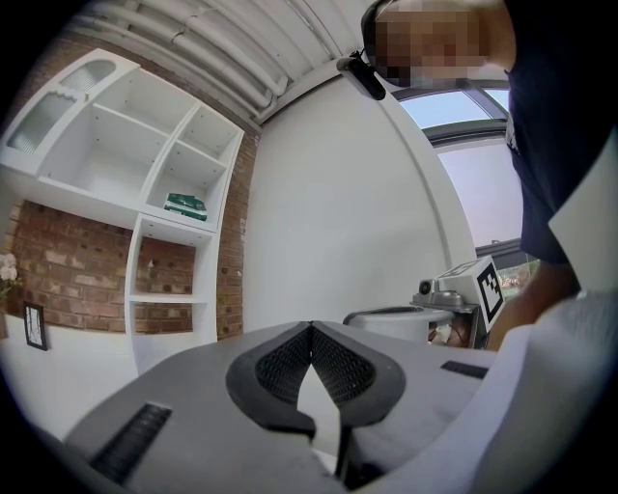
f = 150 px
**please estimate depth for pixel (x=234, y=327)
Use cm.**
78.6 cm.

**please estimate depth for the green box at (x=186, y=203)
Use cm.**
44.3 cm.

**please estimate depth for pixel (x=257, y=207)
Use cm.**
98.0 cm.

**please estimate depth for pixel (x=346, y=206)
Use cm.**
62.0 cm.

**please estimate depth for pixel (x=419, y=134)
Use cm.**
47.0 cm.

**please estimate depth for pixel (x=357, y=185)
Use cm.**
60.9 cm.

